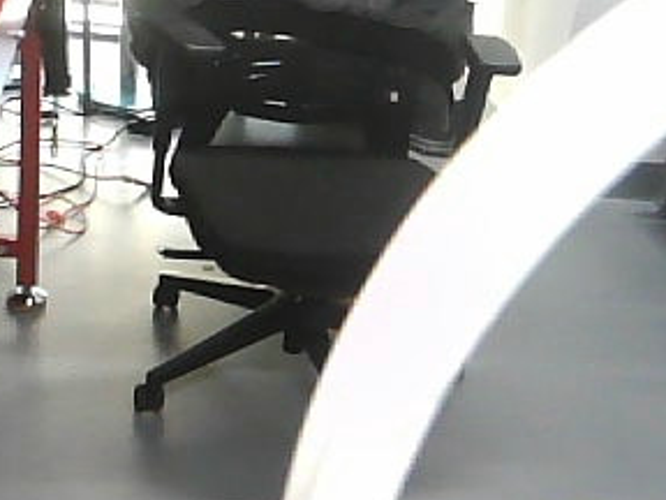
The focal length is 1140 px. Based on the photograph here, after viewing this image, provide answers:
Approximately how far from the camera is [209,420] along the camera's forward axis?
7.806 feet

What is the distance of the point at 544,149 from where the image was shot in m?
0.089

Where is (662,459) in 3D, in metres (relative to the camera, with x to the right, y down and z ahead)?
(0.706, 0.450, 2.470)

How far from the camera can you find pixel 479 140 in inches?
3.69

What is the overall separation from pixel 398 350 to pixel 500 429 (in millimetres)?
2480

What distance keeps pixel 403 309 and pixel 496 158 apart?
1.4cm

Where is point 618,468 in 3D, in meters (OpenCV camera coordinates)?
(0.600, 0.460, 2.414)

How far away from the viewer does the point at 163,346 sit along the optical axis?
2.638 meters

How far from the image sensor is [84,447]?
2.235 meters

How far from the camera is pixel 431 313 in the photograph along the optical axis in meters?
0.088

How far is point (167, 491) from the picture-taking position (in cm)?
214.7

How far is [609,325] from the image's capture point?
3072 millimetres

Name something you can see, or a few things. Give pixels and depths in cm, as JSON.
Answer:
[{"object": "slim white PVC pipe", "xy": [572, 119], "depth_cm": 8.8}]
